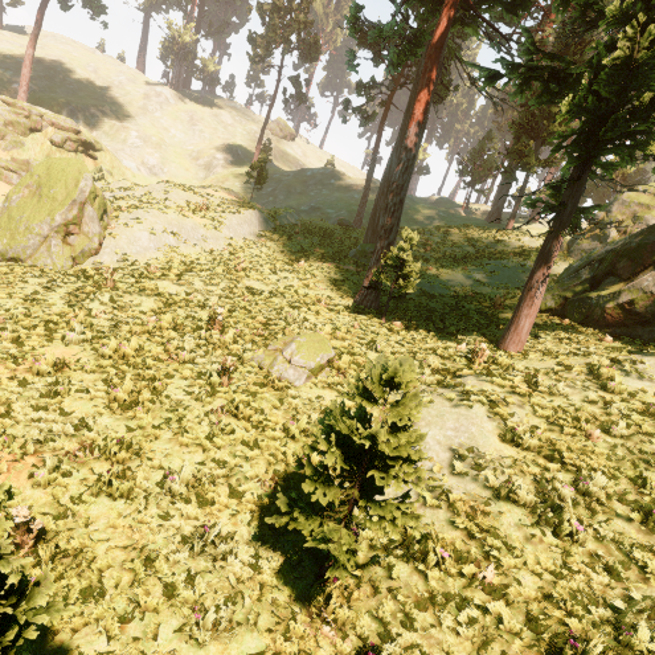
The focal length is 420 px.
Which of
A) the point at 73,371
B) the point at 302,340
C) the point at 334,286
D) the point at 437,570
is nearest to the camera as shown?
the point at 437,570

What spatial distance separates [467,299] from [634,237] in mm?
6827

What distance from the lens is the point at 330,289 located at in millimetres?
19247

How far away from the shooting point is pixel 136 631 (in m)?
4.79

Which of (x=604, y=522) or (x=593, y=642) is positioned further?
(x=604, y=522)

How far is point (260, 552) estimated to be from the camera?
20.7ft

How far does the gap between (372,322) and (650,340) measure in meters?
9.56

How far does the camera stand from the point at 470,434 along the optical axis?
9.32m

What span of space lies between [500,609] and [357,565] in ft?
6.79

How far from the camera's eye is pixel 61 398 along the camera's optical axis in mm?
8292

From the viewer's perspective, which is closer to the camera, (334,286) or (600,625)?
(600,625)

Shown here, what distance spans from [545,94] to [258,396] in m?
14.9

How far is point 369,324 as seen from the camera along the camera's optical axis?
16.0m

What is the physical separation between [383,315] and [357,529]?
1028 centimetres

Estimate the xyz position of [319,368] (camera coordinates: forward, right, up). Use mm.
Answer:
(11104, -250, -1096)

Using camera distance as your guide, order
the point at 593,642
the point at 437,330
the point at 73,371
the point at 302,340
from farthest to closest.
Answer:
1. the point at 437,330
2. the point at 302,340
3. the point at 73,371
4. the point at 593,642

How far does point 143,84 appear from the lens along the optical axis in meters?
66.3

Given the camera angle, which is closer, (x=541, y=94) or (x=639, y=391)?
(x=639, y=391)

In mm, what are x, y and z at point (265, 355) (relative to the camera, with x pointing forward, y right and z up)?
(11342, -1722, -770)

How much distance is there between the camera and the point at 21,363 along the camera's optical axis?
9.13 m

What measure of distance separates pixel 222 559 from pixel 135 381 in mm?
5198

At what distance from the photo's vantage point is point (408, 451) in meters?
5.44

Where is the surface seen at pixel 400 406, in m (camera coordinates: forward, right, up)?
(5.68, 0.94, -1.06)
